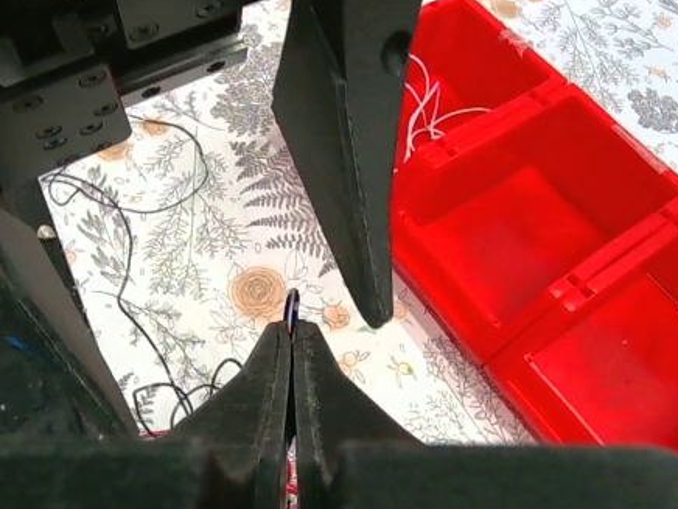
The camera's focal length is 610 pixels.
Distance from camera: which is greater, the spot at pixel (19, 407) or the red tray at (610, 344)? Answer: red tray at (610, 344)
